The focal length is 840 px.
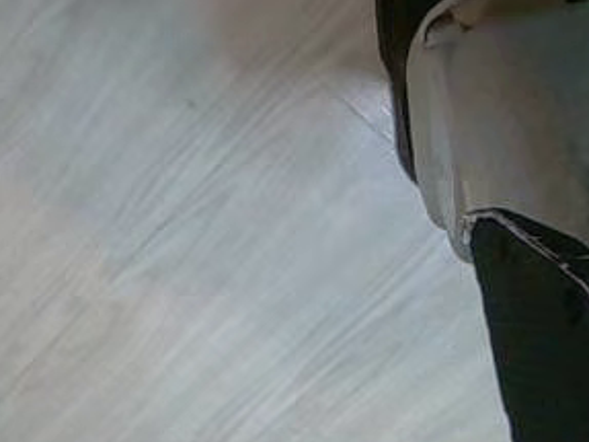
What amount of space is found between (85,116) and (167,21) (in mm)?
100

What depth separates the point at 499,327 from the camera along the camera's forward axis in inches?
4.34

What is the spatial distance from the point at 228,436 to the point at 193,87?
31.4 cm

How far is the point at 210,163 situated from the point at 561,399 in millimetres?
567

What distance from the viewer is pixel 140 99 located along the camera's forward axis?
631 mm

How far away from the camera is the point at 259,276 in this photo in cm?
68.6

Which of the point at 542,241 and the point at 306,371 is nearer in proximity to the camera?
the point at 542,241

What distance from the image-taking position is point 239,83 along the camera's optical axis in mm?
625

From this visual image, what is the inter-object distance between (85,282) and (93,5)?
0.774 ft

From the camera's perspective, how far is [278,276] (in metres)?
0.686

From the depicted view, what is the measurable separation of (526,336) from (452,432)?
66.4cm

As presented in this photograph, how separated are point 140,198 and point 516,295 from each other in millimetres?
576

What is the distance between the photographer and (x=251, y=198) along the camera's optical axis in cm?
66.0

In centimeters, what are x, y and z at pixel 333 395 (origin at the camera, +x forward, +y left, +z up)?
(72.7, -3.0, -14.3)

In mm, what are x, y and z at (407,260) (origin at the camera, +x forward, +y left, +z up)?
(682, -86, -29)

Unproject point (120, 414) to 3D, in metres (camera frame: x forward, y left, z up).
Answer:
(0.750, 0.156, -0.170)

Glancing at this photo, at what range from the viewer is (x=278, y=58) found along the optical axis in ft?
2.029

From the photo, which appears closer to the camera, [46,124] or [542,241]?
[542,241]

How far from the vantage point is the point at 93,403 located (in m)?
0.748

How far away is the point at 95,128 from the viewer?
0.640m
